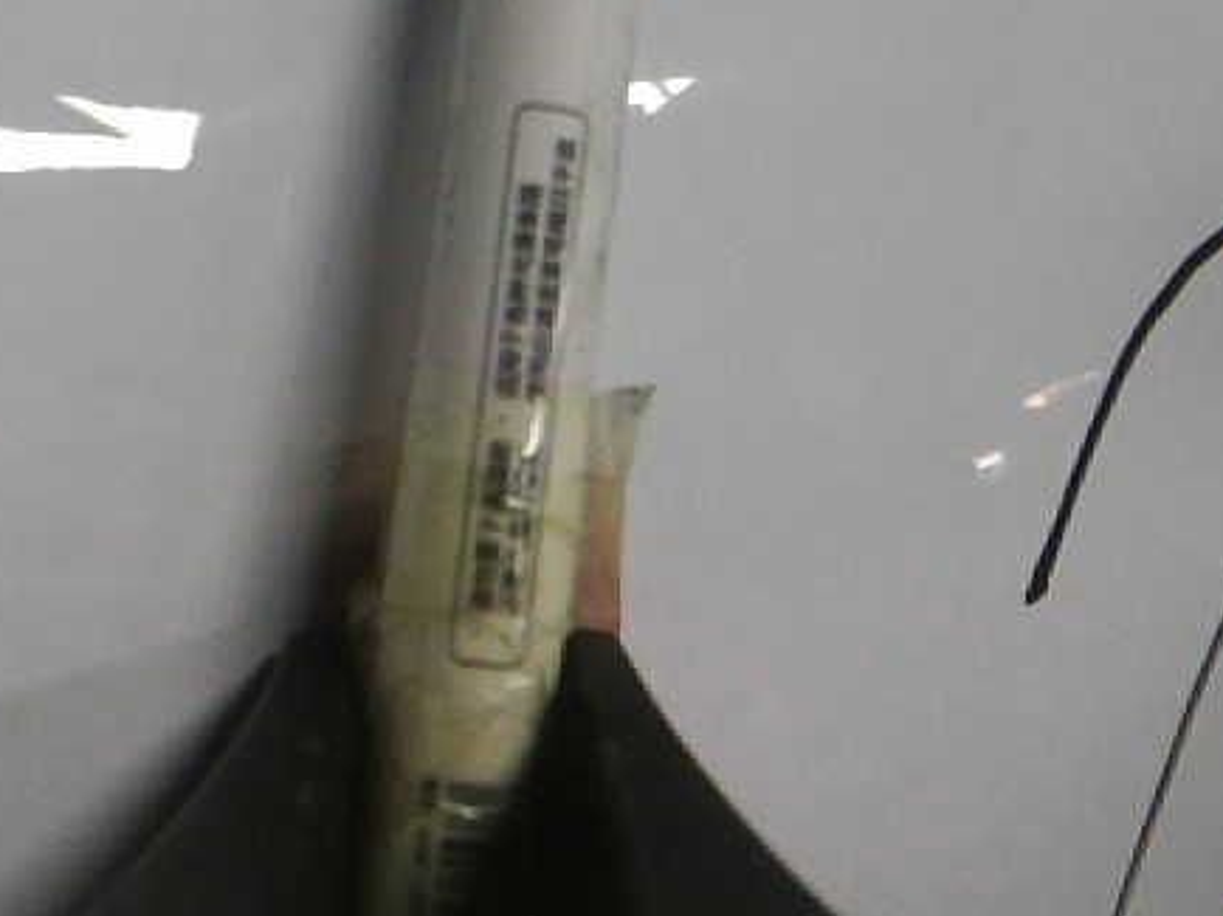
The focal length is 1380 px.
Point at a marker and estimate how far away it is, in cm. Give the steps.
Position in the image: (463, 629)
Edges: (409, 394), (587, 422)
Size in the image = √((587 - 409)² + (422 - 394)²) = 180 px
True size ≈ 1.3 cm
Distance = focal length · true size / size in the image = 1380 · 1.3 / 180 = 10.0 cm
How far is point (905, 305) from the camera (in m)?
0.157
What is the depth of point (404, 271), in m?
0.121
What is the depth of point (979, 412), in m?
0.165
